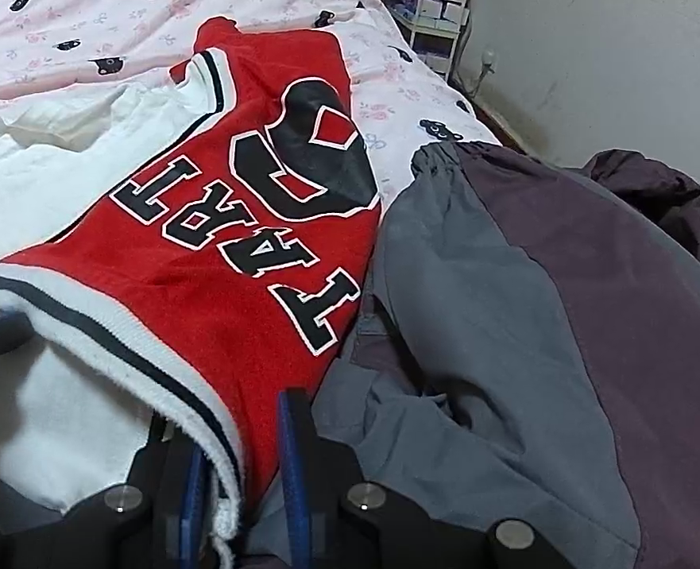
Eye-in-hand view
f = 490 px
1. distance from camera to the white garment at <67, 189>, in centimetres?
23.3 centimetres
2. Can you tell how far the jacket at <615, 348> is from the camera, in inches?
4.7 inches
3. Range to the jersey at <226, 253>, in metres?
0.154 metres
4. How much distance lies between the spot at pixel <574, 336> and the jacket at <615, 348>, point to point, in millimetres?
14 millimetres
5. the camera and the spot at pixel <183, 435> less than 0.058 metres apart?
No
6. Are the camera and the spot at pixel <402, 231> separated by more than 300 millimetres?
No
